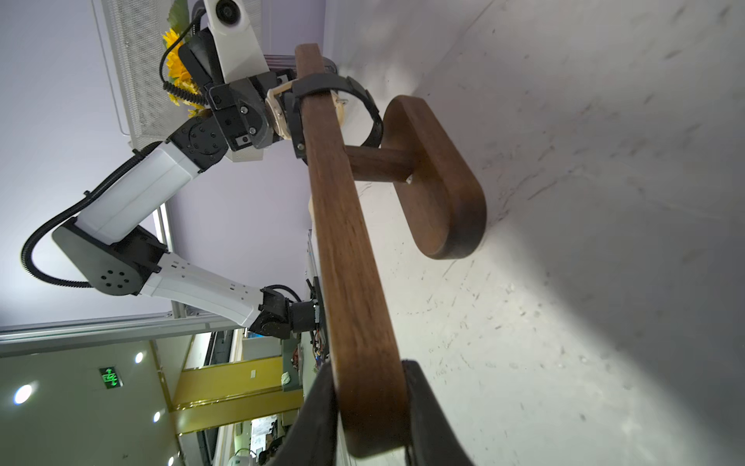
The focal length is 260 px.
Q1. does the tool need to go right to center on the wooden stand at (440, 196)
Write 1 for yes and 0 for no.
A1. 1

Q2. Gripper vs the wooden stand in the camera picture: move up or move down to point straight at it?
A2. Up

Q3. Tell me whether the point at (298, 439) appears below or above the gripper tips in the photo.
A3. Below

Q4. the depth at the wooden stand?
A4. ~13.8 cm

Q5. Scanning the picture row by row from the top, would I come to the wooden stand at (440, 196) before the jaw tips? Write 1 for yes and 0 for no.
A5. 1

